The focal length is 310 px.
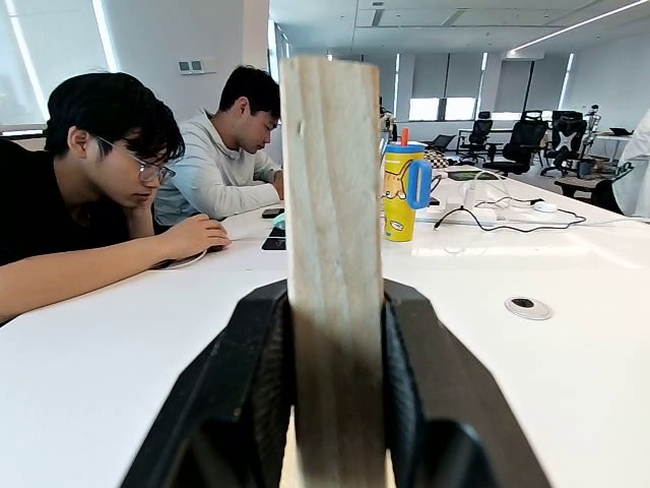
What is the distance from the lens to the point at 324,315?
2.84 inches

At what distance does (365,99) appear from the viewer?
0.07 metres

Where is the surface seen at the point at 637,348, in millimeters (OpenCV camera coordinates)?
(367, 98, 365)

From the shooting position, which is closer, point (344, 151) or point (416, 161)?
point (344, 151)

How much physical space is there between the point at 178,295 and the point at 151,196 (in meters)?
0.35

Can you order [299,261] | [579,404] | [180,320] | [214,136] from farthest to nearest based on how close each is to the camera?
[214,136], [180,320], [579,404], [299,261]

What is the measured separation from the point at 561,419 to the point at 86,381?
47.2 centimetres

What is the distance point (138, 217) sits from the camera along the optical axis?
2.417 ft

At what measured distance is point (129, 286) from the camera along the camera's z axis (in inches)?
20.67

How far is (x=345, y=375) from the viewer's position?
0.07 m

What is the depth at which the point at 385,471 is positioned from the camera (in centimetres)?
7.4

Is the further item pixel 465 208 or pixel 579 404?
pixel 465 208

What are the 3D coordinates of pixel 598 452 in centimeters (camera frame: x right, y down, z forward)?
(21.9, 15.3, 24.9)

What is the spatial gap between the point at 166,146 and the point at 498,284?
0.71 m

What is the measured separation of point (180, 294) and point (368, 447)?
49.9 cm

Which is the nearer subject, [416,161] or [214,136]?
[416,161]

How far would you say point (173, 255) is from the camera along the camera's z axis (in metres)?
0.60

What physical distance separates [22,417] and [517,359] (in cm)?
51.2

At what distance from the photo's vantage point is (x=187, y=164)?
3.111ft

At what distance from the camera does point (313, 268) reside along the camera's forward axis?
0.237ft

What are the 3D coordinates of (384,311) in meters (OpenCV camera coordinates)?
(0.012, 0.011, 0.073)

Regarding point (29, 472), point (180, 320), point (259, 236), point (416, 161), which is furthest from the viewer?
point (259, 236)

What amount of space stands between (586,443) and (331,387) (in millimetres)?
308
